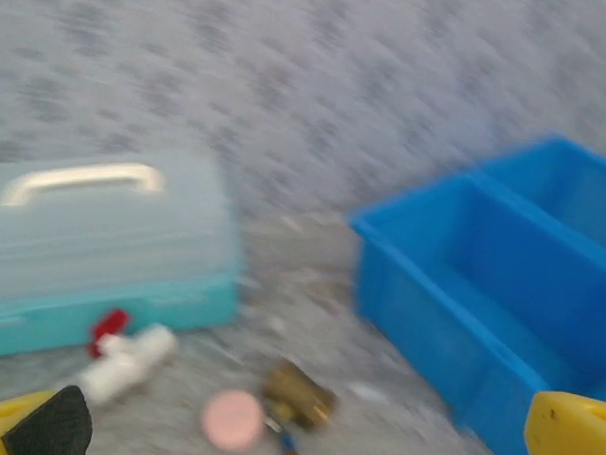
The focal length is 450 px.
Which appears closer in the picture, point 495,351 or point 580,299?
point 495,351

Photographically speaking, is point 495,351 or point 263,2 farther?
point 263,2

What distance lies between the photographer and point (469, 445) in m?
0.362

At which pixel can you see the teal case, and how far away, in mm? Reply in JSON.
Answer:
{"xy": [84, 247], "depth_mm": 358}

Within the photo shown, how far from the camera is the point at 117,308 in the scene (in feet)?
1.276

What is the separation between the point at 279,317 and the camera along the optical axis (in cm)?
45.8

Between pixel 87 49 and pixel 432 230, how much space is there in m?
0.387

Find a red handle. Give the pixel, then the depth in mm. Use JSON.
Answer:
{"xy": [107, 325], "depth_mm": 386}

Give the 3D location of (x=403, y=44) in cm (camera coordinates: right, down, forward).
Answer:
(10.6, -19.3, 48.4)

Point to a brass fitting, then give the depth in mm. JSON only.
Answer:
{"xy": [300, 394], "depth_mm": 357}

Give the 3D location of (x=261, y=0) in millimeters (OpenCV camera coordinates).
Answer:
(-40, -215, 434)

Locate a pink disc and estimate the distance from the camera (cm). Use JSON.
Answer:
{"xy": [231, 419], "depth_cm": 35.3}

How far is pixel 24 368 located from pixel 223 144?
303mm

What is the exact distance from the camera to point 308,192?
0.585 metres

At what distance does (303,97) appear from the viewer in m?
0.502

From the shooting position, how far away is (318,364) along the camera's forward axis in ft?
1.369

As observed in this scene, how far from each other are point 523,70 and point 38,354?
59.9 cm

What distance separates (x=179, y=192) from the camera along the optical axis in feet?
1.331

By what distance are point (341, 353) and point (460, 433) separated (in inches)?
4.84

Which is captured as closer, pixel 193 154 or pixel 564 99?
pixel 193 154

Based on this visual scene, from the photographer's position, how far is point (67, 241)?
357mm
